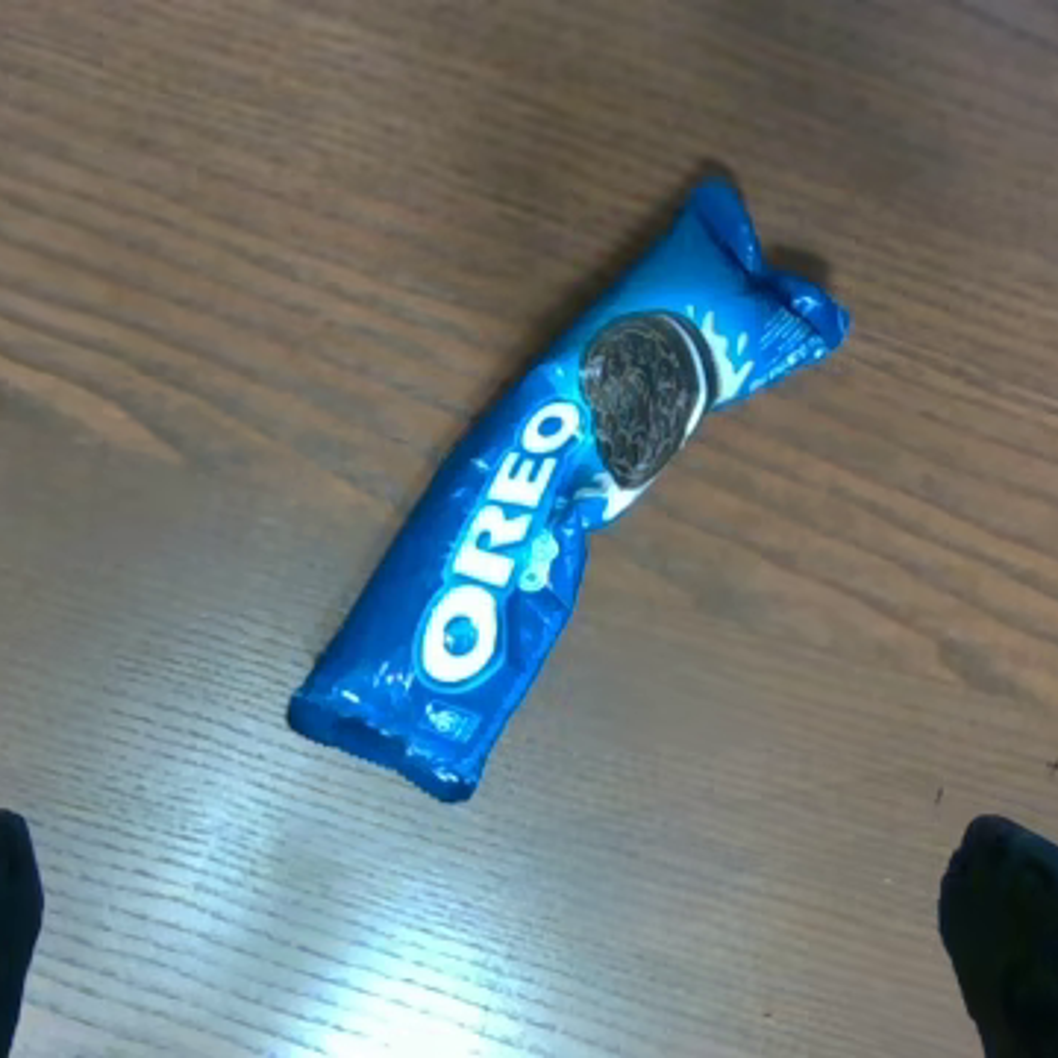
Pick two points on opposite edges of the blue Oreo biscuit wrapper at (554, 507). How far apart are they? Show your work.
Physical size: about 18.8 cm
Opposite edges: (354, 753), (763, 252)
Size in the image = sqrt((763 - 354)^2 + (753 - 252)^2) = 647 px
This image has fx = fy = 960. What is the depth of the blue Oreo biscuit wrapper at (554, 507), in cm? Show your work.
Depth = focal length * physical size / size in the image = 960 * 18.8 / 647 = 27.9 cm
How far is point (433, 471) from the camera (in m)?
0.29
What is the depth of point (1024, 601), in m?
0.30
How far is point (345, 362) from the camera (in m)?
0.29
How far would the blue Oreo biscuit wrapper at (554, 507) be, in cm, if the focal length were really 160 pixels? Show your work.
Depth = focal length * physical size / size in the image = 160 * 18.8 / 647 = 4.6 cm
